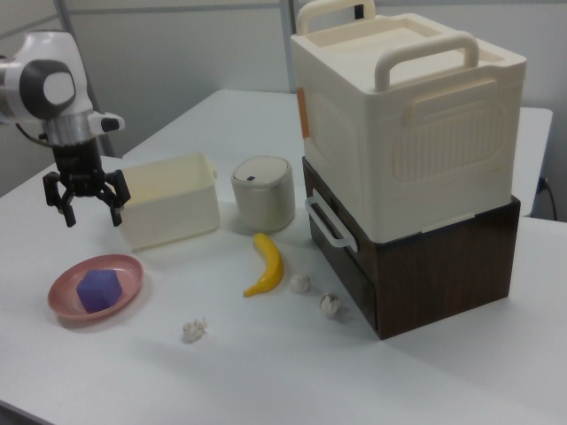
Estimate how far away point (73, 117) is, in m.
0.893
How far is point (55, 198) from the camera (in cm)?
100.3
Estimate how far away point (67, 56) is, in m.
0.863
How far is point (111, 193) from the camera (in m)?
0.988
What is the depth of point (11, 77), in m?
0.778
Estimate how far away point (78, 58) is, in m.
0.888
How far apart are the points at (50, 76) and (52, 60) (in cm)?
4.7
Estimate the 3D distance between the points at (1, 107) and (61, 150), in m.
0.139
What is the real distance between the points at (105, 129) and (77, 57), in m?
0.127
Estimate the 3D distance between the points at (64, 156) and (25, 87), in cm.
16.8
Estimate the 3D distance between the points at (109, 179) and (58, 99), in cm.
18.0
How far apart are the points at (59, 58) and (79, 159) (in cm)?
17.0
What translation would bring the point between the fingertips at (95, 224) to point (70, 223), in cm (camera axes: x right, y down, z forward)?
-4.5, -0.2, -0.3
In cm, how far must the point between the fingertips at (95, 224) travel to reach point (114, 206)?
6.9
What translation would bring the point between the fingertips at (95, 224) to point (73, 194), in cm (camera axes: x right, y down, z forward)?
-2.7, -5.6, -3.4
